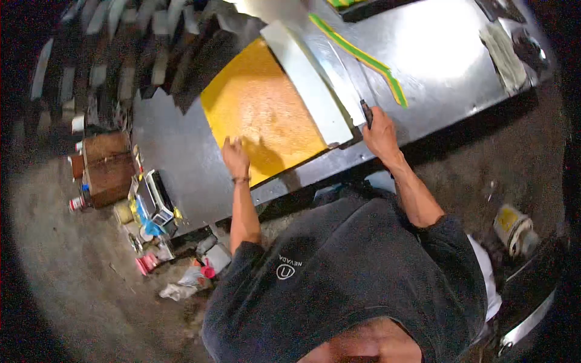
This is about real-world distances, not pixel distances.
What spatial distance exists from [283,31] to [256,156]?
1.351 ft

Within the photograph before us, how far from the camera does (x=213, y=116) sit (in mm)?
603

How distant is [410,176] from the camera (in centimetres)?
32.8

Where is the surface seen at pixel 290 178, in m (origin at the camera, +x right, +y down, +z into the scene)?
(-0.013, -0.008, 0.590)

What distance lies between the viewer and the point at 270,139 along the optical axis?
1.791 ft

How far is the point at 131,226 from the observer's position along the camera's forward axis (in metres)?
1.601

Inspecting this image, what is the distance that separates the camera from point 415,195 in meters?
0.321

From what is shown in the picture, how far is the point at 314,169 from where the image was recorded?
21.71 inches

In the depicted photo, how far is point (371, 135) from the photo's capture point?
36.2cm

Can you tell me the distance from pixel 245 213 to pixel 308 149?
24.1cm

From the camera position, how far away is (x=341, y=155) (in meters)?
0.514

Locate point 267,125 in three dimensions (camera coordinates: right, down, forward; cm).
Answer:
(-8.2, -16.6, 54.1)

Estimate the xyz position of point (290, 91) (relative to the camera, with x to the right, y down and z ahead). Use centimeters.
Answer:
(-1.1, -25.3, 48.8)

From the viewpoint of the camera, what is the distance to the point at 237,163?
46.6cm

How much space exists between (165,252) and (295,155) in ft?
5.251
